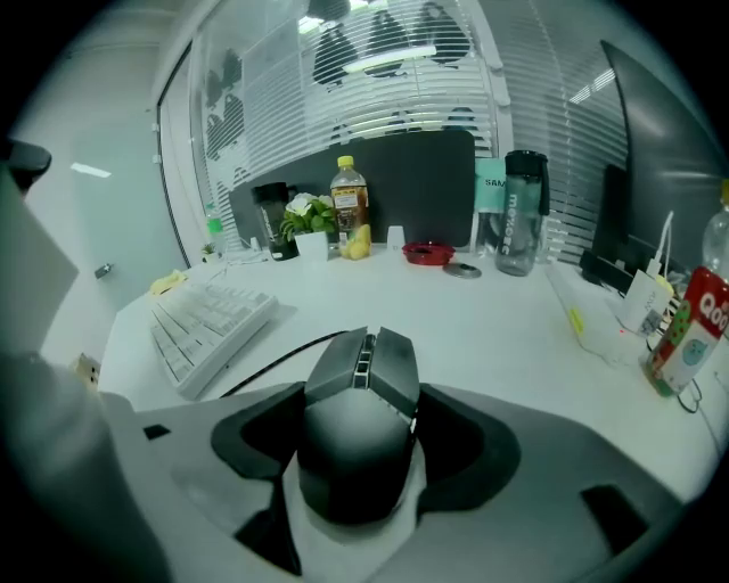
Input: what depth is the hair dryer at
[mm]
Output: I'd need a view that shows the hair dryer, and this one doesn't.
